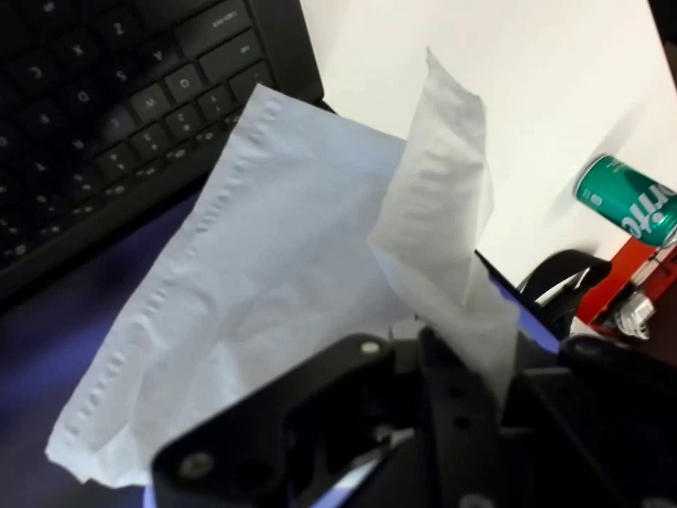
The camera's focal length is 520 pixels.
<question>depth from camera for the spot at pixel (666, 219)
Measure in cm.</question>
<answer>around 57.5 cm</answer>
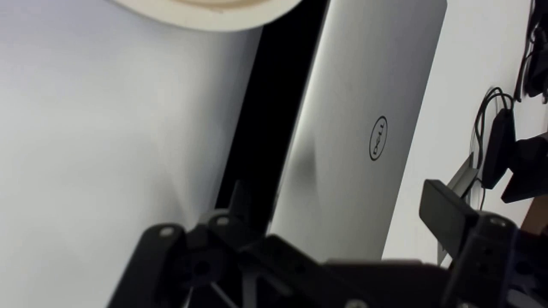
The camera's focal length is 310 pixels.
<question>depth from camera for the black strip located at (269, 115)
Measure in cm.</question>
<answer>around 18.6 cm</answer>
